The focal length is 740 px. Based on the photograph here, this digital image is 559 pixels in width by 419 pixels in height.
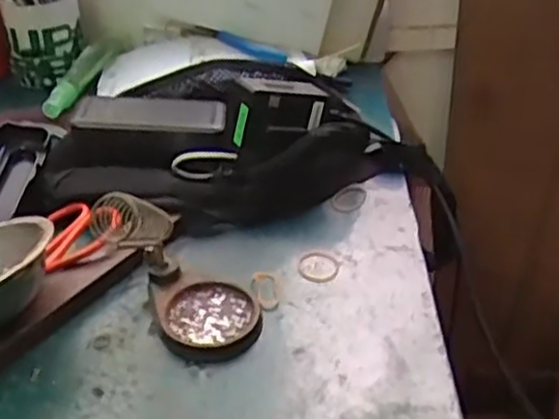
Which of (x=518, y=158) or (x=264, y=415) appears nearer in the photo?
(x=264, y=415)

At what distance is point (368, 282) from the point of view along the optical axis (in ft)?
1.73

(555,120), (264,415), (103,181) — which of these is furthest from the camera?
(555,120)

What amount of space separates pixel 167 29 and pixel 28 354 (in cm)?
42.9

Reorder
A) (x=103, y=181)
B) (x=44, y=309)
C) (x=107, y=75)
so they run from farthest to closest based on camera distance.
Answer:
(x=107, y=75), (x=103, y=181), (x=44, y=309)

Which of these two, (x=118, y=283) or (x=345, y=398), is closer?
(x=345, y=398)

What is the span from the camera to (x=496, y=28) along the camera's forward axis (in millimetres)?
796

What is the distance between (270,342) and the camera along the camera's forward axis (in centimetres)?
48.2

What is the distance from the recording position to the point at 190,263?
536 mm

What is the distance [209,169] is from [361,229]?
0.13 metres

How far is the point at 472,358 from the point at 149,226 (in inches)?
24.23

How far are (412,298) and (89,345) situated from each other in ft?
0.72

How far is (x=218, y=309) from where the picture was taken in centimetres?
50.0

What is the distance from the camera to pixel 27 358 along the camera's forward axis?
1.542ft

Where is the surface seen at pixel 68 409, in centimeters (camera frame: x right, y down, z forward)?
(-12.7, 12.0, 43.7)

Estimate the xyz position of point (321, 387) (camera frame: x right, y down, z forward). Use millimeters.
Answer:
(25, 108, 453)

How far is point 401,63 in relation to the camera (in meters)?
0.81

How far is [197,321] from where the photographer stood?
493 mm

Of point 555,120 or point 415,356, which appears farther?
point 555,120

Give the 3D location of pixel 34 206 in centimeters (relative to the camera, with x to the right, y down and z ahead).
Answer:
(-20.0, -0.3, 58.9)

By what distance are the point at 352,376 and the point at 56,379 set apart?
185 mm

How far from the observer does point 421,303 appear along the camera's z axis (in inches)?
19.97

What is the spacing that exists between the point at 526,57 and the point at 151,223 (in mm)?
530
